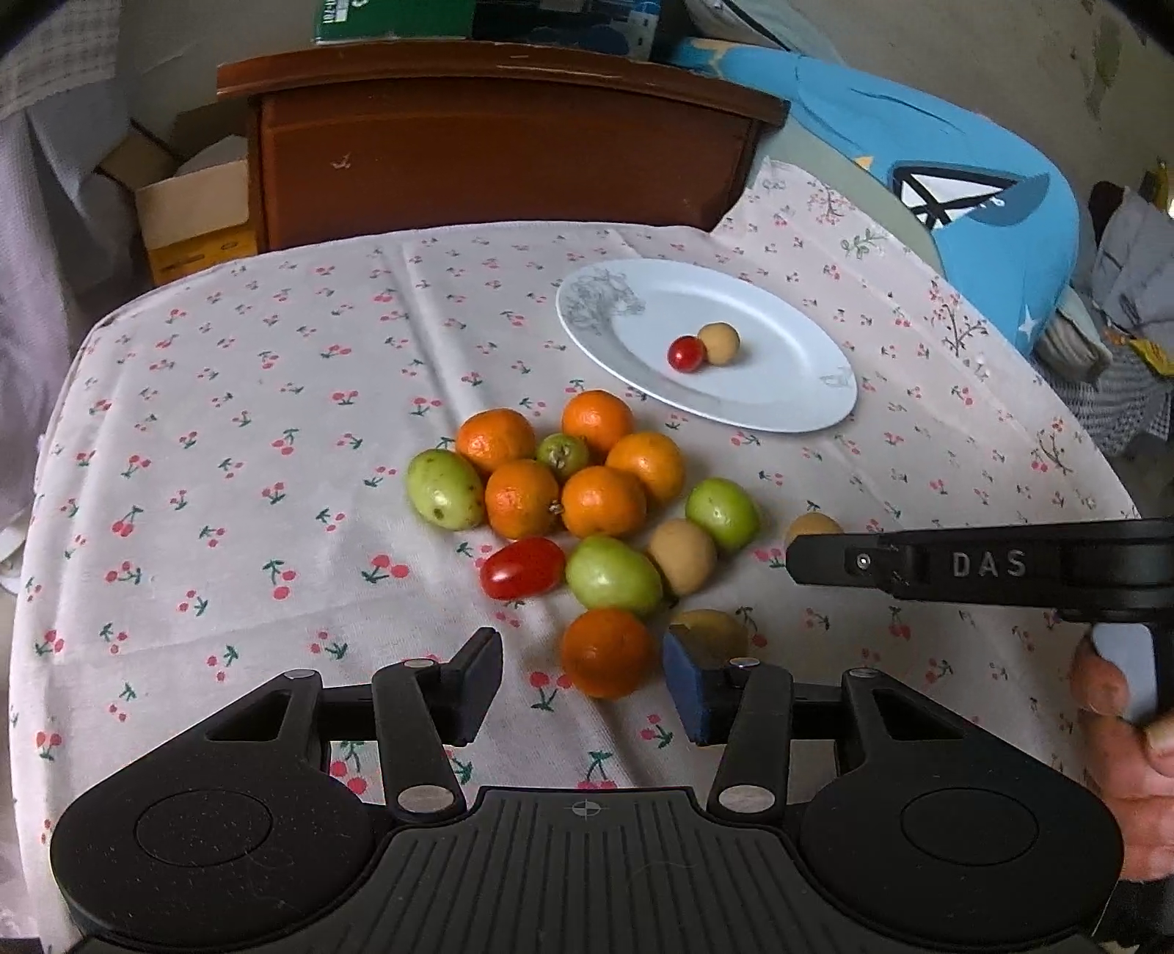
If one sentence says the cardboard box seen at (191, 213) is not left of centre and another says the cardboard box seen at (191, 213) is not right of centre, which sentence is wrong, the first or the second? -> the first
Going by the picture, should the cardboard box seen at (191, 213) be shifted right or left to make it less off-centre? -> right
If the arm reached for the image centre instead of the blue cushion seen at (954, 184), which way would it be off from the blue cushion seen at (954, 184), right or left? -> left
